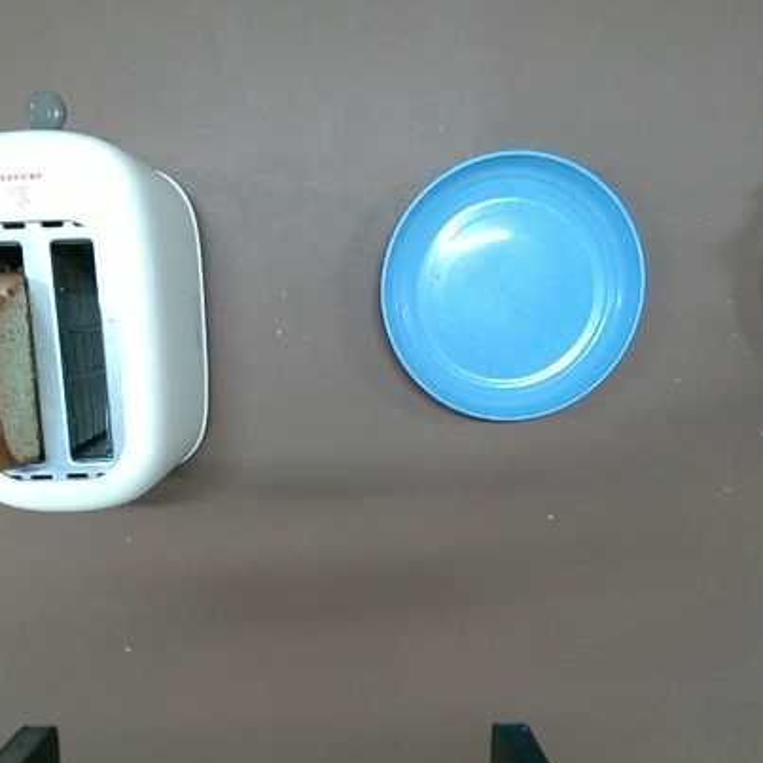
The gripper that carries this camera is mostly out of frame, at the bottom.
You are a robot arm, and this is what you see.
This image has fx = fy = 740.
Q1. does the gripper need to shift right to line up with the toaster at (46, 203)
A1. No

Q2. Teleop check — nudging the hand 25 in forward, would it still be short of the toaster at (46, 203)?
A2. No

